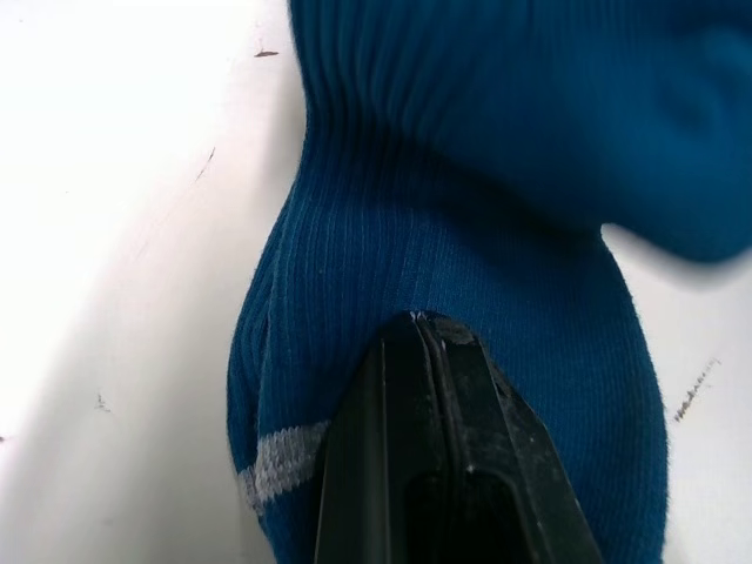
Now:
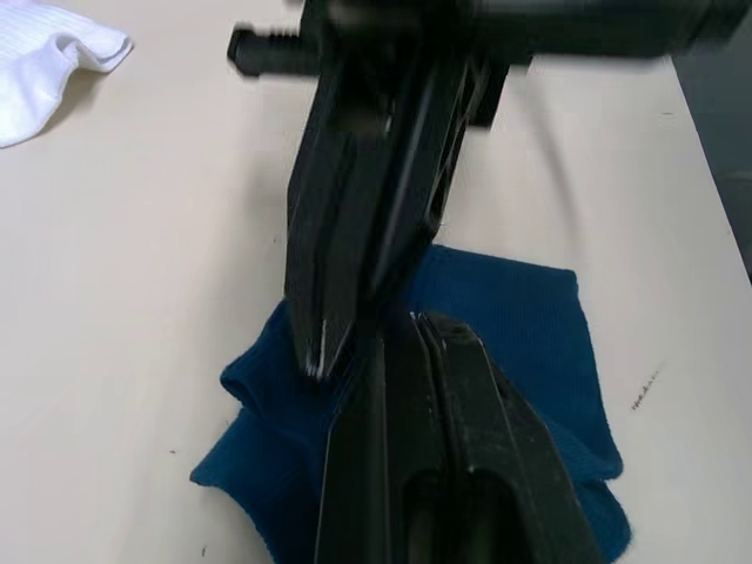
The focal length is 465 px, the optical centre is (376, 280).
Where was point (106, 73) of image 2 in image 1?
out of view
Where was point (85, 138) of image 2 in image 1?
out of view
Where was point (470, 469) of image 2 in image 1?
on the gripper
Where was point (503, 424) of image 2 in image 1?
on the gripper
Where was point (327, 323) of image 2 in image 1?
moved
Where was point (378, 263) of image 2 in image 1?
moved
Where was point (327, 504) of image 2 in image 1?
on the gripper
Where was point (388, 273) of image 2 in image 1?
moved
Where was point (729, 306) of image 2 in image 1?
out of view
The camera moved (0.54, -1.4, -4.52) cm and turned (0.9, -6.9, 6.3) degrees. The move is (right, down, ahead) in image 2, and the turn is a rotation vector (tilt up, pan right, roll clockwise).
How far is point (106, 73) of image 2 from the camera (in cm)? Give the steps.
In image 1: out of view, so can't triangulate
Depth by eye ≈ 25.3 cm
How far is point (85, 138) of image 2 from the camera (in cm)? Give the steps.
In image 1: out of view, so can't triangulate
Depth by eye ≈ 22.6 cm
